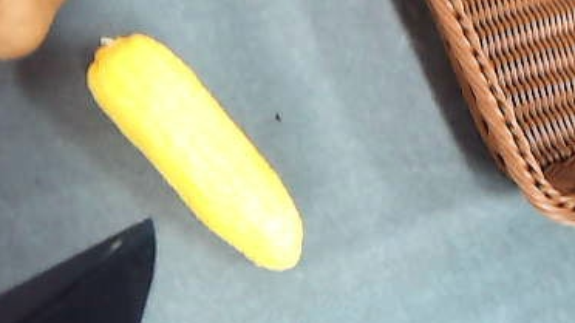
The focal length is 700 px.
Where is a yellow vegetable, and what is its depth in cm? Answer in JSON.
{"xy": [142, 85], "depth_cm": 31.6}
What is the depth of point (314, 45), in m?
0.41
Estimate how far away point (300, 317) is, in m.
0.35
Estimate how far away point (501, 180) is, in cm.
42.3
